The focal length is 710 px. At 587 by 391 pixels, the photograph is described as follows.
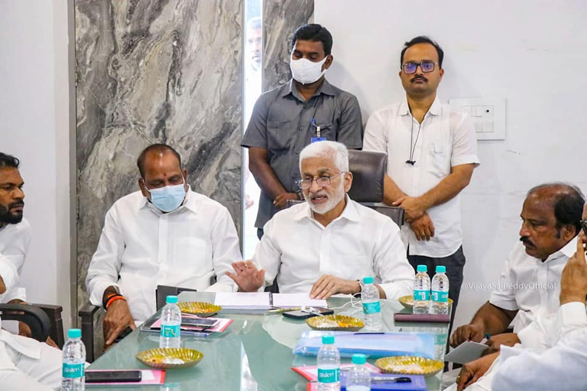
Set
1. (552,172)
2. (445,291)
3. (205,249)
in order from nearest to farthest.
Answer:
(445,291) < (205,249) < (552,172)

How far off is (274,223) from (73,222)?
2.00m

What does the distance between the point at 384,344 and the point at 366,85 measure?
2.62 meters

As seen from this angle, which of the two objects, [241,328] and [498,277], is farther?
[498,277]

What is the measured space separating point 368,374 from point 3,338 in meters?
1.61

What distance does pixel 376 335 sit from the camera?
2119 mm

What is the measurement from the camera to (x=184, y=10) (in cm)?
466

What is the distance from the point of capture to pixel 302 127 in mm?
4094

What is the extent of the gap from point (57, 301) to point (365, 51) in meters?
2.62

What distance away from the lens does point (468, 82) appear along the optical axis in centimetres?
426

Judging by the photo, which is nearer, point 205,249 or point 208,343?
point 208,343

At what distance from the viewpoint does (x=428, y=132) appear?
4.05 metres

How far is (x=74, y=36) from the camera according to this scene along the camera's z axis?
473cm

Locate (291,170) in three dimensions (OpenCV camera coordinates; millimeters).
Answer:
(-12, -143, 4090)

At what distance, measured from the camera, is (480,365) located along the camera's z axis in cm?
260

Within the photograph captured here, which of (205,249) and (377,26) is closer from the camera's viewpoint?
(205,249)

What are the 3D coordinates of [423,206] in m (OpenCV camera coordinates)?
(0.71, 0.06, 3.88)

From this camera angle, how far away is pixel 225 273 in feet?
9.68

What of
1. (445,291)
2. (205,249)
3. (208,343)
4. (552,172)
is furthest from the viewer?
(552,172)

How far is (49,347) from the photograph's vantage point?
2.94 m

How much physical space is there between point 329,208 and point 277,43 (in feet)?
5.34

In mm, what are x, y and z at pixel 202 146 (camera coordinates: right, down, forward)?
(-610, -329, 4719)

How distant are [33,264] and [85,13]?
1.72m
